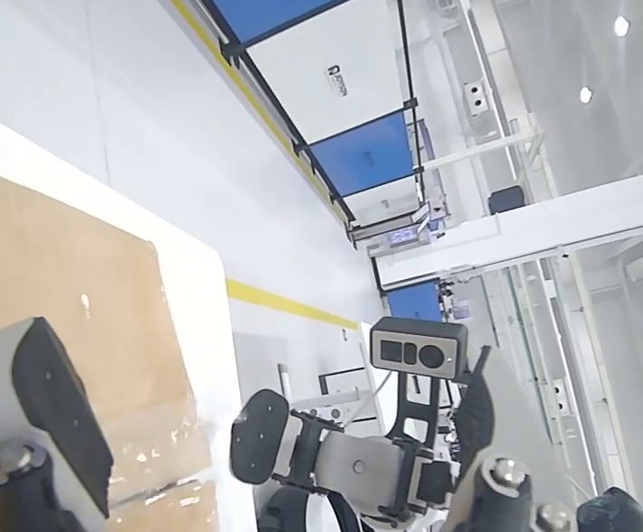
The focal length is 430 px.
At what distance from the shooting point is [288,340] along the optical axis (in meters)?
2.743

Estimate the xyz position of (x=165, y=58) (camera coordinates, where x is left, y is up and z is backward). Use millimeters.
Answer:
(732, 971, -2071)

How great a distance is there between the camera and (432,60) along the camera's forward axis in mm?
6093

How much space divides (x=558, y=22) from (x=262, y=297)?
19.095ft

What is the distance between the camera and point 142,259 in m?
0.206

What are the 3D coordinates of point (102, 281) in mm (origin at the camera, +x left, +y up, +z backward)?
(93, -6, -175)

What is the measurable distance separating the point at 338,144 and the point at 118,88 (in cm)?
265.9

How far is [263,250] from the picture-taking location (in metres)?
2.736

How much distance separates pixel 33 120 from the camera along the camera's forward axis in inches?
46.22

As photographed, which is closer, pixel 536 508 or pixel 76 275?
pixel 536 508

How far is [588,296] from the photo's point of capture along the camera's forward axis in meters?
6.299

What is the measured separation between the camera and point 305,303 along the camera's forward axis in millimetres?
3275

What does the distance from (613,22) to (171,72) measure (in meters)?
5.334

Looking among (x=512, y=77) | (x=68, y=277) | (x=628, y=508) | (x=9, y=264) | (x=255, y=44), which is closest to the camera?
(x=9, y=264)

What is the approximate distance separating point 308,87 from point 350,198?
70.62 inches

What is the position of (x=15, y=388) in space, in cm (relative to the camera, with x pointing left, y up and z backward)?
(6.3, -2.5, -7.9)

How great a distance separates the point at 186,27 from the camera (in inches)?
94.77

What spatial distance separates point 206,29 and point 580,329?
6.093 m

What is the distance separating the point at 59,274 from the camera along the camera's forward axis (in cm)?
15.3

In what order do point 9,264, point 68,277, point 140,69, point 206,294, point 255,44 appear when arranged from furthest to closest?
point 255,44 > point 140,69 > point 206,294 > point 68,277 > point 9,264

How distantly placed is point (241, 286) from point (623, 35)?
5398 millimetres

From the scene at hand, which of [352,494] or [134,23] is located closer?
[352,494]

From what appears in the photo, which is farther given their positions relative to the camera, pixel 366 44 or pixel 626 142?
pixel 626 142
